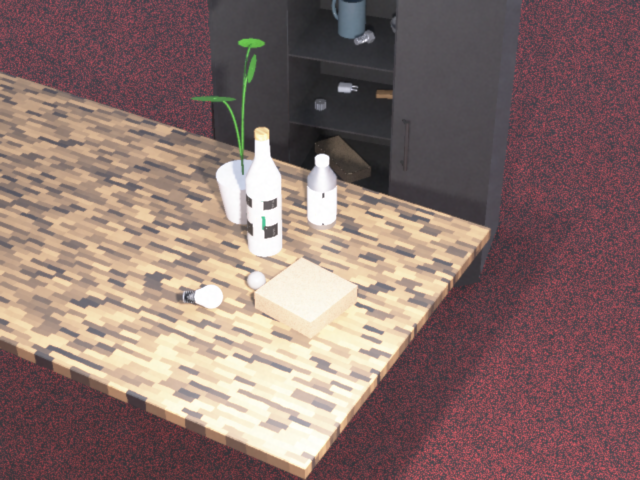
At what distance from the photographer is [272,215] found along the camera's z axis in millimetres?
2780

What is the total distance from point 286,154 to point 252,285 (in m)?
1.183

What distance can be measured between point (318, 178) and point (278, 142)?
38.17 inches

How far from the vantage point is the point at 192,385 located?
98.94 inches

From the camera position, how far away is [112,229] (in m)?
2.918

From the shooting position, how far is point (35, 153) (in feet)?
10.388

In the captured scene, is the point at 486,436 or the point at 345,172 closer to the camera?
the point at 486,436

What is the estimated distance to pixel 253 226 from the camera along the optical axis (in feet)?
9.186

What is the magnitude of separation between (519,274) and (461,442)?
74.4cm

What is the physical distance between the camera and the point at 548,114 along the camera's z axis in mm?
4684

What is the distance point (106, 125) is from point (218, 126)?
369mm

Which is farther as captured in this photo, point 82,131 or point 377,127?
point 377,127

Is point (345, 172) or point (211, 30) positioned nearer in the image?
point (211, 30)

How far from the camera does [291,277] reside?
106.67 inches

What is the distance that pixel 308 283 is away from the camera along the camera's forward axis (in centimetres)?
269.4

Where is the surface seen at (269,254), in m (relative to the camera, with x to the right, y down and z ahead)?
(-0.111, 0.032, 2.839)

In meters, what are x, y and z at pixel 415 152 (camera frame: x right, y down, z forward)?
(0.262, -0.240, 3.543)
